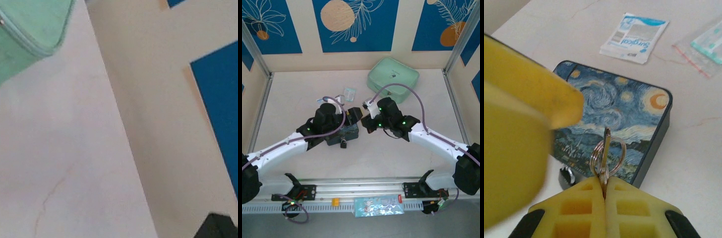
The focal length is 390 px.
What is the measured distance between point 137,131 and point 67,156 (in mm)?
269

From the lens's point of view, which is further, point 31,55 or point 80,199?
point 80,199

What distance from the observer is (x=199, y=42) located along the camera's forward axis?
0.728 m

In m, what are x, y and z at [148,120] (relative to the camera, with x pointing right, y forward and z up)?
(0.052, 0.753, -0.004)

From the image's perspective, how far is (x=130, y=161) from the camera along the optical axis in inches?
26.41

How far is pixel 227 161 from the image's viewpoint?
684mm

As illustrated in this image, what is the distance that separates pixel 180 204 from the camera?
70.9 centimetres

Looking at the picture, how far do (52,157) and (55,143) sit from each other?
0.085ft

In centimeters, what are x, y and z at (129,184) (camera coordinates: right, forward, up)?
(1.6, 63.4, -10.7)

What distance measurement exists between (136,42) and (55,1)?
0.347 metres

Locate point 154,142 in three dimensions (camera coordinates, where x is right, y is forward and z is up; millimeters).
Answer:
(63, 744, -45)

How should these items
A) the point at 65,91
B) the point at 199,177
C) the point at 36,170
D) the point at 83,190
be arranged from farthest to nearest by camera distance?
the point at 199,177
the point at 65,91
the point at 83,190
the point at 36,170

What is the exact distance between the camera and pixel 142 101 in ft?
2.501

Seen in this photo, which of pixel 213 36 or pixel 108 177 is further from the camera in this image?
pixel 213 36

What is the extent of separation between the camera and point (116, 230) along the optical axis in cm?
54.8

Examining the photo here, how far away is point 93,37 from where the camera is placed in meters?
0.736

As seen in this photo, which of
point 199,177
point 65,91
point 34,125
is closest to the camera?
point 34,125

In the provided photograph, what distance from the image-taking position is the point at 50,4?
0.436 meters

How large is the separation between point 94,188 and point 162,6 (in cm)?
39.3

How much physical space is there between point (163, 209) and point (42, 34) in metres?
0.443

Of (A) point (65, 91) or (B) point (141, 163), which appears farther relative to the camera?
(B) point (141, 163)

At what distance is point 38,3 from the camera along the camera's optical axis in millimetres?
413

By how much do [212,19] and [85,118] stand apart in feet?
0.972
